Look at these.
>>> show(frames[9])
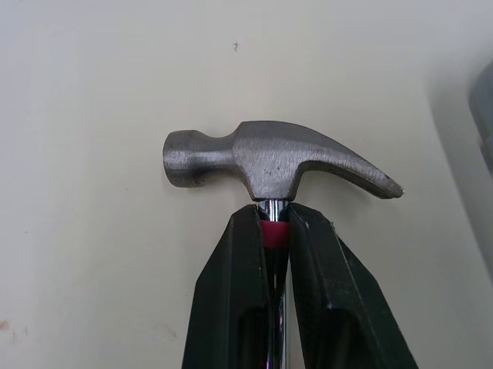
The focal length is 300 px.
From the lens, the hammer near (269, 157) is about 9.5 centimeters away.
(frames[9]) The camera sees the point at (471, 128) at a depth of 10.8 centimeters.
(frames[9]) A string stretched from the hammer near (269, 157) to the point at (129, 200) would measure 5.8 centimeters.
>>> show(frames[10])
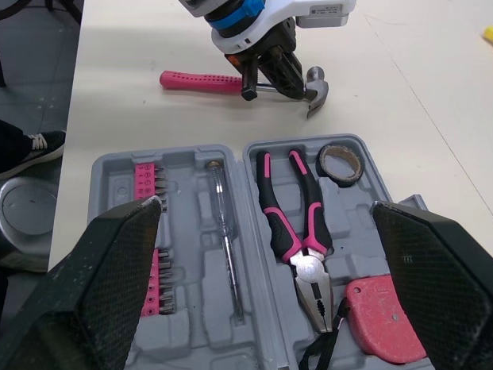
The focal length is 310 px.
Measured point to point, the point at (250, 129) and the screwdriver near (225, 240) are 12.6 centimeters apart.
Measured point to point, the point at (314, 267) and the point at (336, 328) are 4.3 centimeters apart.
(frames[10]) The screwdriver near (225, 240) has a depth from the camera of 23.8 centimeters.
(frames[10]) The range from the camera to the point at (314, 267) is 23.1 centimeters.
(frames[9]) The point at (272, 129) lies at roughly 9.6 centimeters from the camera.
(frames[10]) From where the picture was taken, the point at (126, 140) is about 29.5 centimeters away.
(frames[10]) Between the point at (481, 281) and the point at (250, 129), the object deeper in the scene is the point at (250, 129).
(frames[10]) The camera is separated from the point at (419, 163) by 31.3 centimeters.
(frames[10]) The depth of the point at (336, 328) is 21.4 centimeters.
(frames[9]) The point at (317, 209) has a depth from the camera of 10.7 centimeters.
